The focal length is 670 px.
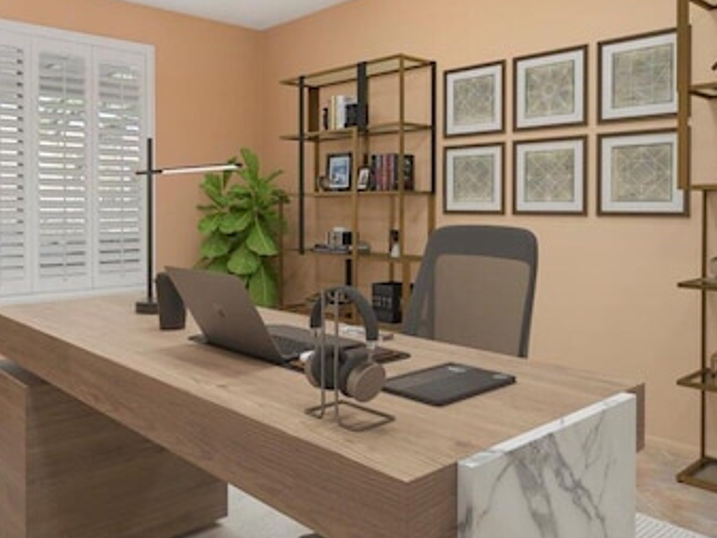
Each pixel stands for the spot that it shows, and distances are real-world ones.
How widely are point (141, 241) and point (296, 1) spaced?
222cm

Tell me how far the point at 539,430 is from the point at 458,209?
11.0 feet

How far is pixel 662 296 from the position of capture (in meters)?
3.68

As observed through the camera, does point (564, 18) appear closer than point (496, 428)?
No

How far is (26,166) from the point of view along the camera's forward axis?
4.38 metres

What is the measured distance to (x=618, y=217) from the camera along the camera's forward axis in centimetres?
382

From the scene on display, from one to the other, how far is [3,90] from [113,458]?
10.2 feet

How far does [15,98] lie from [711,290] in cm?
425

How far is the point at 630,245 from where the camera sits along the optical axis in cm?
378

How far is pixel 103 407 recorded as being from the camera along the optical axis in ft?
5.37

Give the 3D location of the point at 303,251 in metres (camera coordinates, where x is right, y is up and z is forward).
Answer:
(-0.45, 0.14, 5.26)

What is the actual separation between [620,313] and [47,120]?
12.6ft

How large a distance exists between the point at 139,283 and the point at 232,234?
84 centimetres

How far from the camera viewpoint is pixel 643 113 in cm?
366

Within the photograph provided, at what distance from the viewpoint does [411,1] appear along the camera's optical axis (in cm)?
464

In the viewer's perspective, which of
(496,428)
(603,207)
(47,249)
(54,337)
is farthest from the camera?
(47,249)

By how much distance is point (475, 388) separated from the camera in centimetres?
143

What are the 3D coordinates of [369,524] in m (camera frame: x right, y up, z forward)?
(0.01, -0.36, 1.00)

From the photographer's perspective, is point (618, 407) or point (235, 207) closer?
point (618, 407)

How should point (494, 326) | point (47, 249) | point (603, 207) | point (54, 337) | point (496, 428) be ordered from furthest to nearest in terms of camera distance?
point (47, 249)
point (603, 207)
point (494, 326)
point (54, 337)
point (496, 428)

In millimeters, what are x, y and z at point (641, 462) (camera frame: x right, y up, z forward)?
(1379, -950, 3616)

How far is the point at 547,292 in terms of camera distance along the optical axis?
4132 millimetres

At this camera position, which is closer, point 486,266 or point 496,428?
point 496,428
